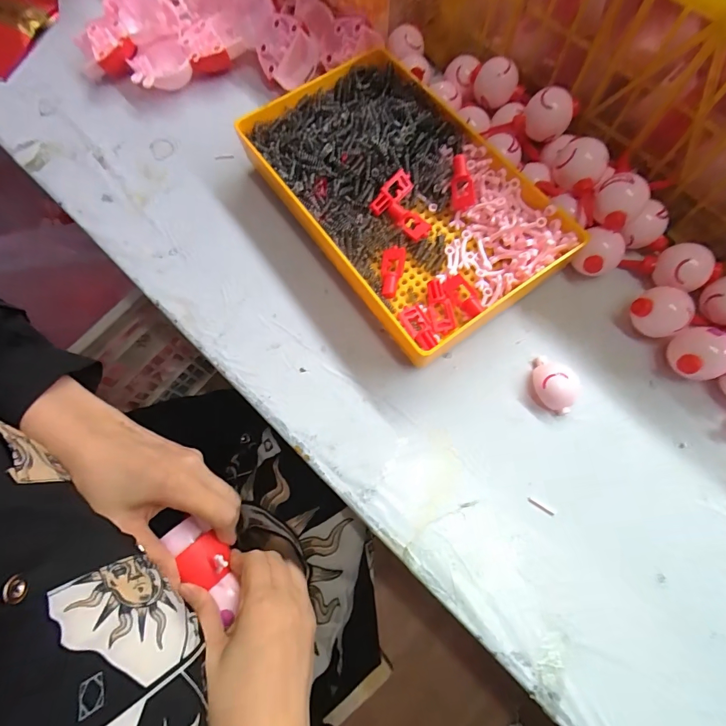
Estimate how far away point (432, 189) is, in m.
0.290
